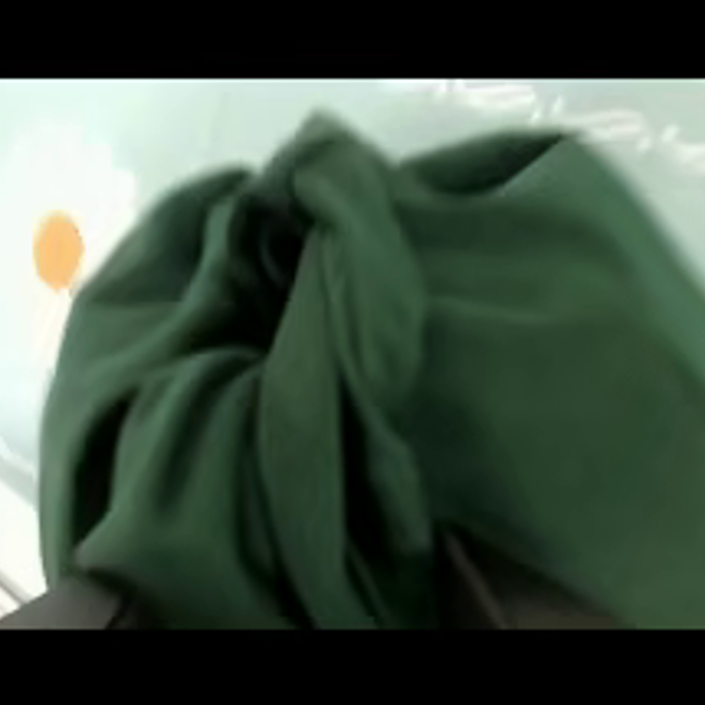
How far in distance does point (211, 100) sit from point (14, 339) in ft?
0.609

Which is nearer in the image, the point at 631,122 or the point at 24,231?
the point at 631,122

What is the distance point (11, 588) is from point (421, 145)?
35.1 centimetres

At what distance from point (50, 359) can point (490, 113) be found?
261mm

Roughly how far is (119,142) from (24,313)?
11.6cm

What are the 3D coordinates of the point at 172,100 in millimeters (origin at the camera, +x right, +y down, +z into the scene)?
(-81, -113, 338)

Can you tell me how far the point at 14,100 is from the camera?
15.64 inches

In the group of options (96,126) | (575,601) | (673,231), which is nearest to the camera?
(575,601)

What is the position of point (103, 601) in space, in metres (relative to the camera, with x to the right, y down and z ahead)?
(-0.048, 0.048, 0.140)

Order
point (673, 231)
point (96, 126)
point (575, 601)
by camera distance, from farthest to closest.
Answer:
point (96, 126), point (673, 231), point (575, 601)

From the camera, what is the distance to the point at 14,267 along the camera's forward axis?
40.7 cm

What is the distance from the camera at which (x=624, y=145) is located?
9.44 inches

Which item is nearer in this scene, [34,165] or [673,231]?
[673,231]

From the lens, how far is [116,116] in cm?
35.7

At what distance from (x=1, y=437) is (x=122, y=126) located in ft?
0.646

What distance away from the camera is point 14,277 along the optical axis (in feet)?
1.341

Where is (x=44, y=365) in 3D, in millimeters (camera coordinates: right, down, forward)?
(-168, 7, 400)

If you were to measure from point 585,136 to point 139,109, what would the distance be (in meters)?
0.205

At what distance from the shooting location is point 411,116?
27.6cm

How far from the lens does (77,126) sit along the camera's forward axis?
0.372 meters

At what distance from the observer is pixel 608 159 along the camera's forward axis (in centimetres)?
24.3

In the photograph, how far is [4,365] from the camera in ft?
1.374
